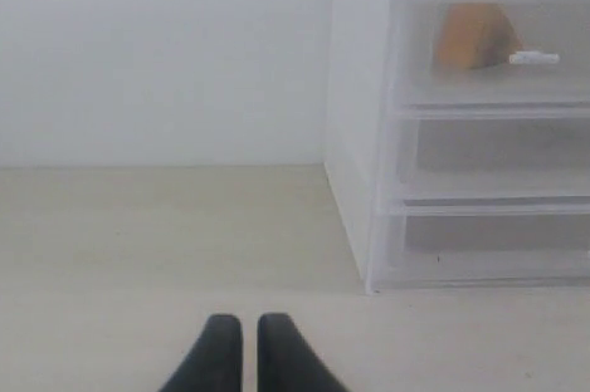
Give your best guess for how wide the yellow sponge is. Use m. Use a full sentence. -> The width across the yellow sponge works out to 0.051 meters.
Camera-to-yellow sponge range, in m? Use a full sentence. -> From where the picture was taken, the yellow sponge is about 0.405 meters away.
